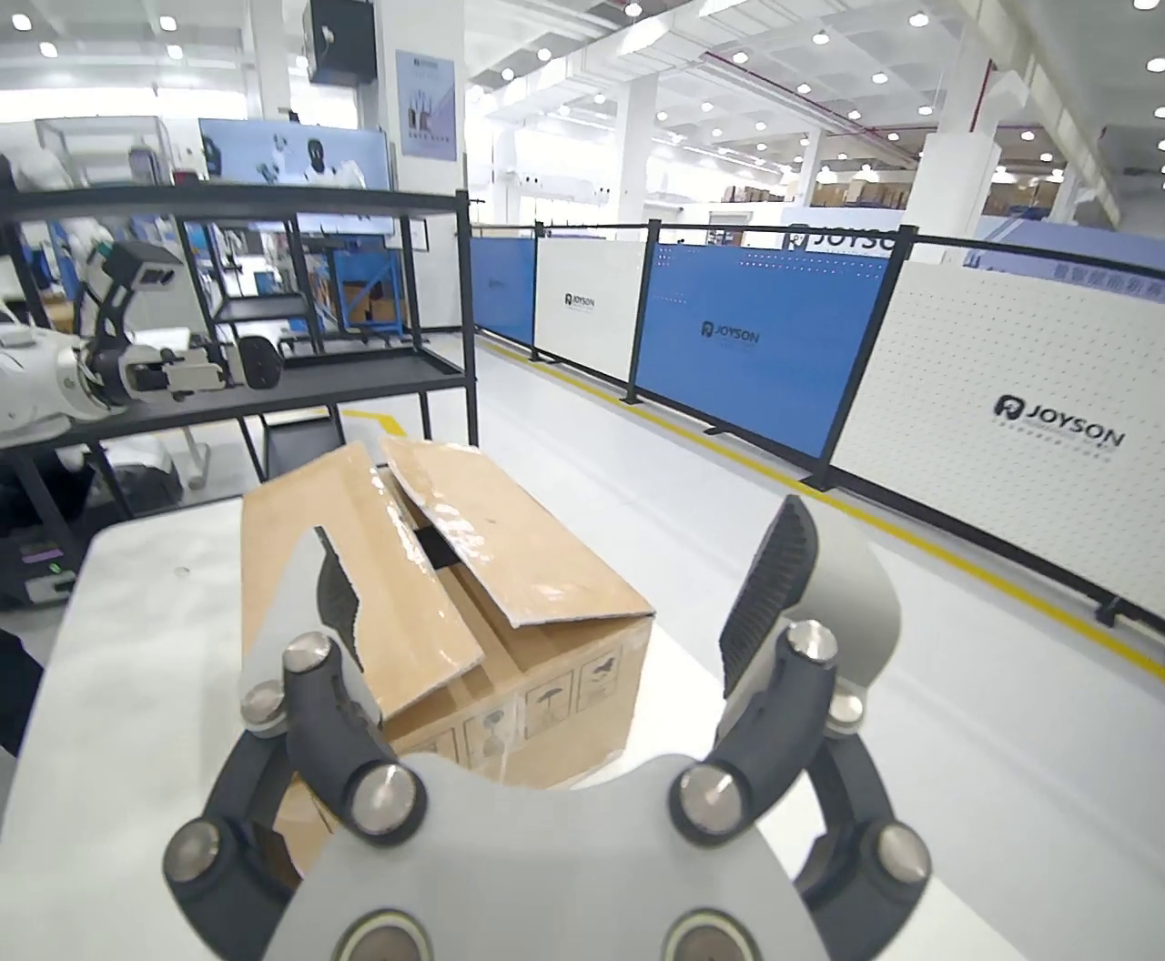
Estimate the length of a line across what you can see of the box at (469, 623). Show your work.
Physical span ≈ 37.4 cm
Edges: (264, 484), (628, 730)
Span in the image = sqrt((628 - 264)^2 + (730 - 484)^2) = 439 px
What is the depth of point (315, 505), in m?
0.355
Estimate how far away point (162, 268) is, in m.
0.402
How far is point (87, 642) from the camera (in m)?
0.421
